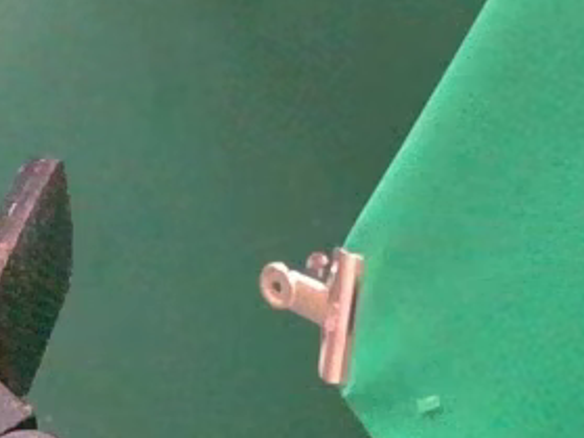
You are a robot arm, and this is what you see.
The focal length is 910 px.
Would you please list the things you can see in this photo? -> A metal clip, a bright green sheet, a darker green background, a small pale green piece, and a dark gripper finger at the left edge.
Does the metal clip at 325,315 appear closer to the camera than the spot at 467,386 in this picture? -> No
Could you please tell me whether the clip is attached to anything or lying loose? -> Attached to the green sheet's edge
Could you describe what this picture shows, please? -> A metal clip grips the edge of a bright green sheet in front of a darker green background, with part of a dark gripper visible on the left.
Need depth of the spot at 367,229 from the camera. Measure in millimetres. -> Approx. 469 millimetres
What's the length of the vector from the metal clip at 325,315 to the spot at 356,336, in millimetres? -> Approx. 24 millimetres
